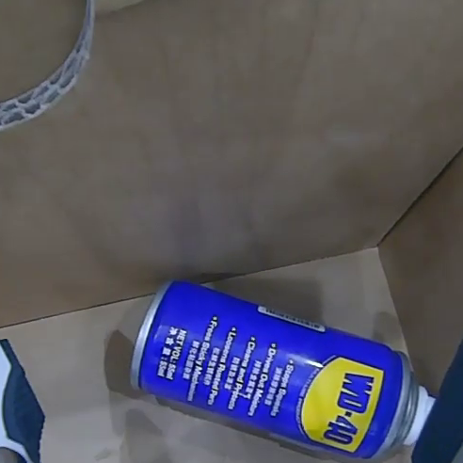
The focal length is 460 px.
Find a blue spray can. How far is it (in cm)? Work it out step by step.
Location: (274, 386)
Endpoints: (255, 433), (292, 319)
Size in pixels = √((292 - 255)² + (433 - 319)²) = 120 px
True size ≈ 4.1 cm
Depth = focal length × true size / size in pixels = 460 × 4.1 / 120 = 15.7 cm
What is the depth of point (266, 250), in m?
0.183
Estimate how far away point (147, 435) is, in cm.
19.3
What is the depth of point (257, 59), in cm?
8.3
